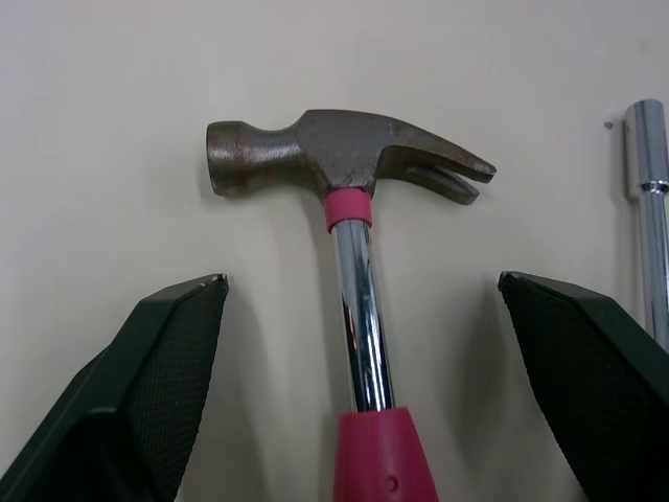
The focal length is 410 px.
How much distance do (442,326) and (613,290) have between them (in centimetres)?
4.8

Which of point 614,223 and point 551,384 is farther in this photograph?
point 614,223

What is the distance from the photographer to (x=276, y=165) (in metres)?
0.105

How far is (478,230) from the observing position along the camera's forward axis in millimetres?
115

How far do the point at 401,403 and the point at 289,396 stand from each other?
0.026 metres

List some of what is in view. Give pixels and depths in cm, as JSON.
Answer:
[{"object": "pink-handled hammer", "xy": [349, 209], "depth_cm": 9.9}]

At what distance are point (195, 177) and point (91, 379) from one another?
0.072 metres

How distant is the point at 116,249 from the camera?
0.109 meters

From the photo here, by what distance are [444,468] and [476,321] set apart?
0.035 metres

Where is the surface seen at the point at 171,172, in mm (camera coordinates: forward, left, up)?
(120, 46, 24)

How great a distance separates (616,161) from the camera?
125mm

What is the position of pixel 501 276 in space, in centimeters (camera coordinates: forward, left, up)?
(10.4, -4.3, -0.6)

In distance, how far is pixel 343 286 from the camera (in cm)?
9.6

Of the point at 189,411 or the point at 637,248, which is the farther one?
the point at 637,248

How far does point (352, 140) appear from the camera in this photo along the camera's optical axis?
0.105 meters

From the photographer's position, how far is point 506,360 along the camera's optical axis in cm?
10.1

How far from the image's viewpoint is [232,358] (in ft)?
0.324

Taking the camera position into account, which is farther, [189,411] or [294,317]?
[294,317]
